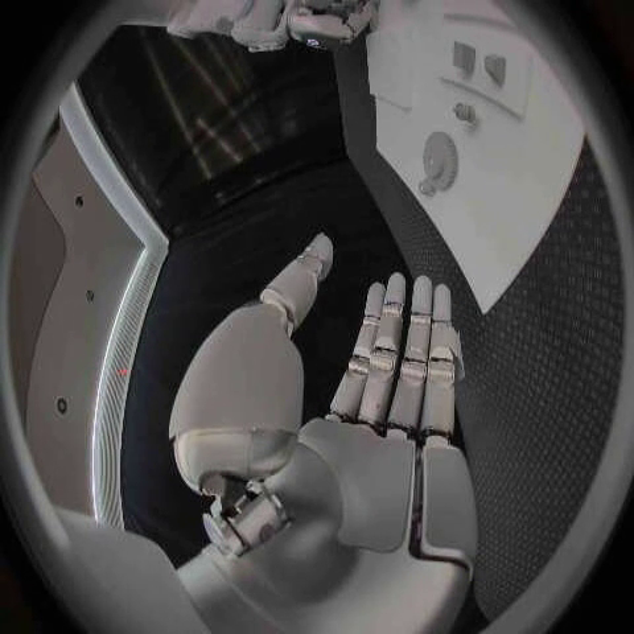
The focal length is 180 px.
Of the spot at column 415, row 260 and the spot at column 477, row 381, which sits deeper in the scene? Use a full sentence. Ranking the spot at column 415, row 260 and the spot at column 477, row 381 by depth, the farther comes out as the spot at column 415, row 260.
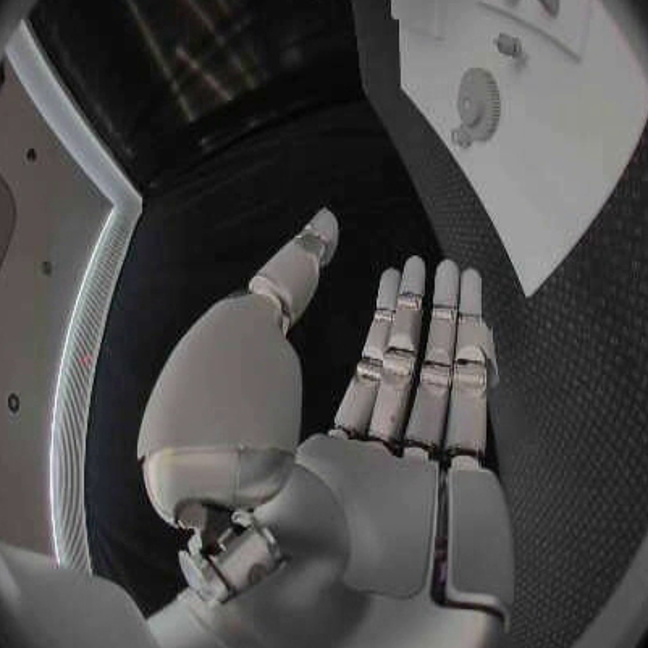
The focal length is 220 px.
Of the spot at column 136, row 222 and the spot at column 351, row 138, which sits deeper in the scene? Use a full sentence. Ranking the spot at column 136, row 222 and the spot at column 351, row 138 by depth, the farther comes out as the spot at column 136, row 222.
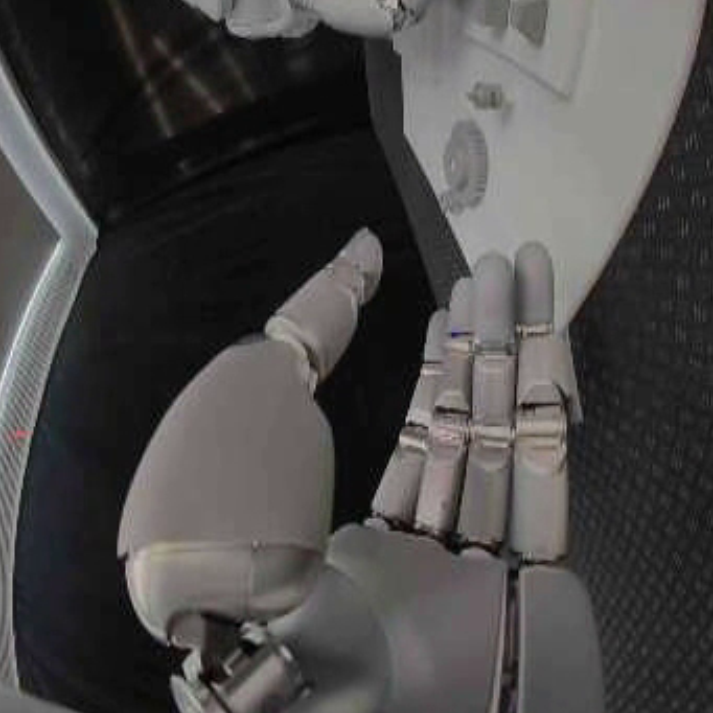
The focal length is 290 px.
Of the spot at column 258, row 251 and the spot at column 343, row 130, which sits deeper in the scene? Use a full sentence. Ranking the spot at column 258, row 251 and the spot at column 343, row 130 by depth, the farther comes out as the spot at column 343, row 130.
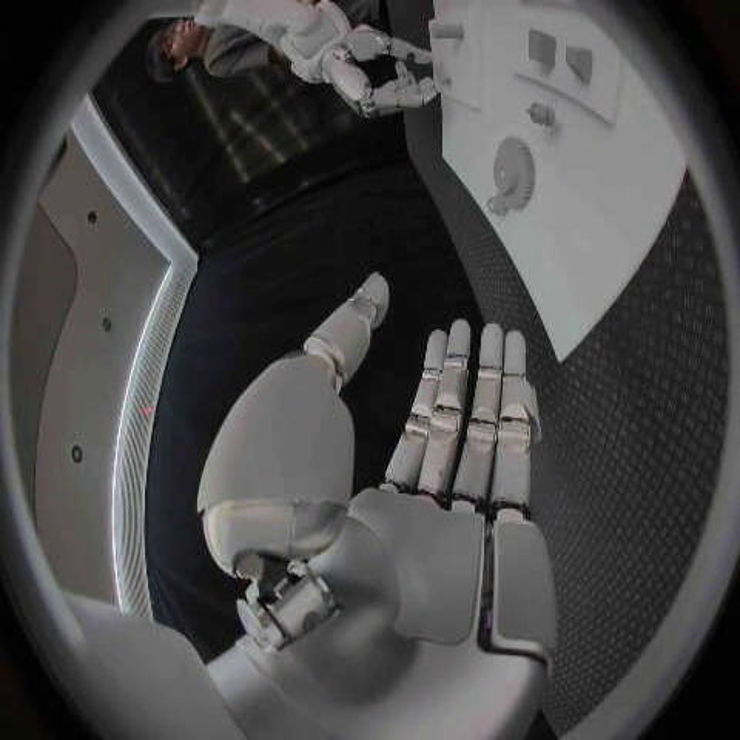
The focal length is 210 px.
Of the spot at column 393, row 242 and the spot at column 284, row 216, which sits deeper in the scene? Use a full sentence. Ranking the spot at column 393, row 242 and the spot at column 284, row 216 by depth, the farther comes out as the spot at column 284, row 216.
